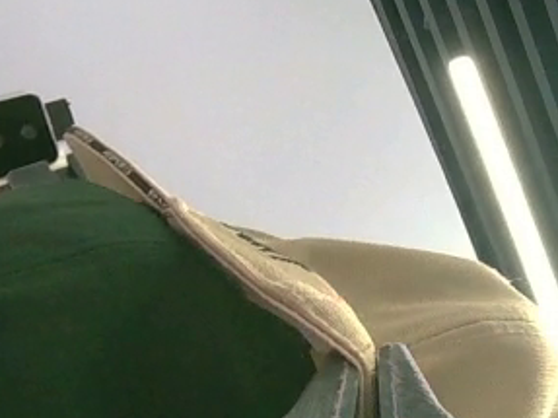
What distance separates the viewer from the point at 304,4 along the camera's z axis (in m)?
0.904

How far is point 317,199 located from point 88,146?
54.8 cm

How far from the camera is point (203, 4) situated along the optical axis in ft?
2.830

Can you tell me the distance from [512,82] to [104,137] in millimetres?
2781

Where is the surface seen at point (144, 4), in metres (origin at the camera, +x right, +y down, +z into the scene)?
(-0.138, -0.214, 0.841)

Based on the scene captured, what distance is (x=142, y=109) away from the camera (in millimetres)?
844

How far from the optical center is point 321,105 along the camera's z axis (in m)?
0.917

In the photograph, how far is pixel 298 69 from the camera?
90.4 centimetres

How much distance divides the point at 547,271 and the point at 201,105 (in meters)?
3.047

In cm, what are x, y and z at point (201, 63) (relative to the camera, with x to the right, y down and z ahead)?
(-8.2, -15.9, 86.4)

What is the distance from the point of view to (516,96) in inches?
130.16

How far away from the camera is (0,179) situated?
408 mm

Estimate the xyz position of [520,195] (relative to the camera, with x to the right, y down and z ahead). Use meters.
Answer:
(1.153, -0.067, 3.511)

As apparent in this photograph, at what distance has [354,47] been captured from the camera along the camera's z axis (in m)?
0.929

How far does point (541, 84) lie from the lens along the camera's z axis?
125.73 inches
